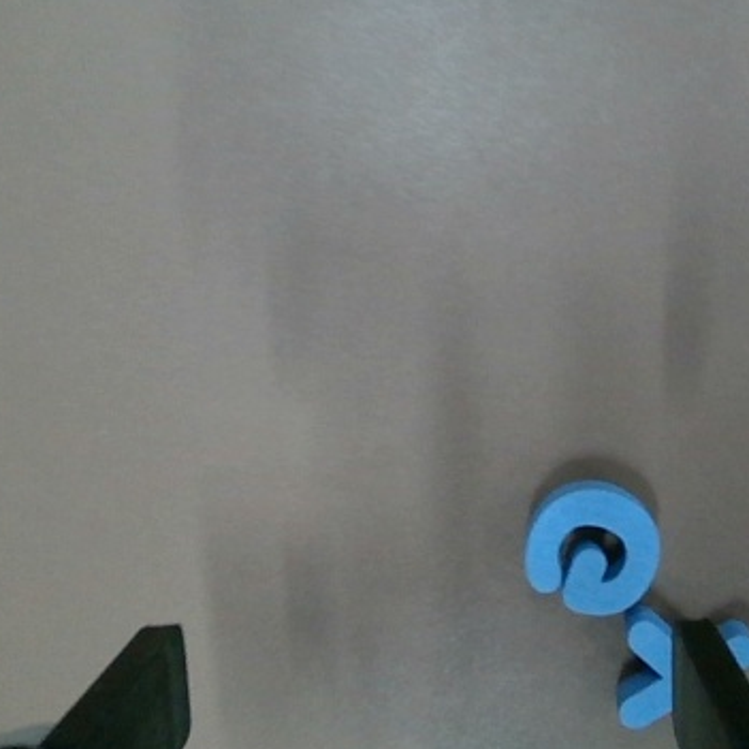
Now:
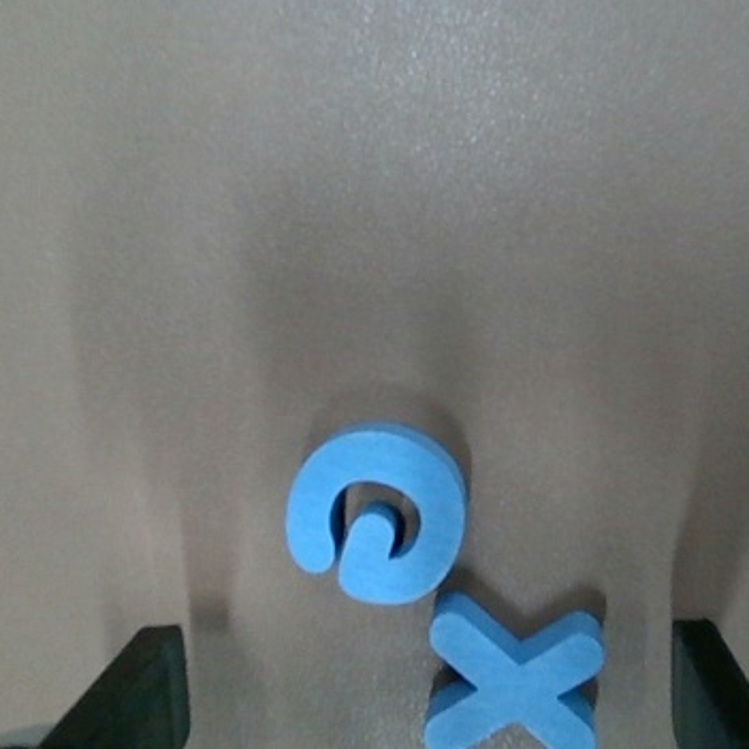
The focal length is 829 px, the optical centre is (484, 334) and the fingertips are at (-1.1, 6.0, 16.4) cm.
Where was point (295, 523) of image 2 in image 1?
[532, 557]
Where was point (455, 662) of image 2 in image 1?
[647, 658]
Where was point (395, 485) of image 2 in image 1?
[609, 528]
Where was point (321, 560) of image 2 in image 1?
[550, 583]
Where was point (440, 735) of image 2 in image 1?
[634, 712]
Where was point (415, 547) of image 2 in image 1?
[621, 574]
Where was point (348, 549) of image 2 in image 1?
[571, 575]
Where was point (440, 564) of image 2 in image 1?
[640, 586]
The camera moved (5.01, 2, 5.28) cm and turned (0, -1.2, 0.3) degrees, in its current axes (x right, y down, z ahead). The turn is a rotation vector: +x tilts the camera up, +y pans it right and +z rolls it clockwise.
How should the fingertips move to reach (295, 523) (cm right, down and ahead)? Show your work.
Same point in image 1: (532, 557)
Lens distortion: small
With the camera's turn undone = (532, 557) rotated by (0, 1.2, -0.3) degrees = (551, 557)
Shift in x = 551 - 295 = 256 px
Pixels from centre = 551 - 484 = 67 px
Depth = (focal length × move right - pixels from centre × move ahead) / shift = (829 × 5.01 - 67 × 5.28) / 256 = (4153.29 - 353.76) / 256 = 3799.53 / 256 = 14.8 cm
Right of the camera = (x - centre x) × depth / focal length = (295 - 484) × 14.8 / 829 = -3.4 cm
Down from the camera = (y - centre y) × depth / focal length = (523 - 334) × 14.8 / 829 = 3.4 cm
From the fingertips = (right, down, depth) - fingertips = (-3.4, 3.4, 14.8) - (-1.1, 6.0, 16.4) = (-2.3, -2.6, -1.6) cm
Is that point where the fingertips would close? no
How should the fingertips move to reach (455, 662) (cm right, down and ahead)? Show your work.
Same point in image 1: (647, 658)
Lens distortion: small
With the camera's turn undone = (647, 658) rotated by (0, 1.2, -0.3) degrees = (667, 659)
Shift in x = 667 - 455 = 212 px
Pixels from centre = 667 - 484 = 183 px
Depth = (focal length × move right - pixels from centre × move ahead) / shift = (829 × 5.01 - 183 × 5.28) / 212 = (4153.29 - 966.24) / 212 = 3187.05 / 212 = 15.0 cm
Right of the camera = (x - centre x) × depth / focal length = (455 - 484) × 15.0 / 829 = -0.5 cm
Down from the camera = (y - centre y) × depth / focal length = (662 - 334) × 15.0 / 829 = 5.9 cm
From the fingertips = (right, down, depth) - fingertips = (-0.5, 5.9, 15.0) - (-1.1, 6.0, 16.4) = (0.6, -0.1, -1.4) cm
Is that point where the fingertips would close? yes
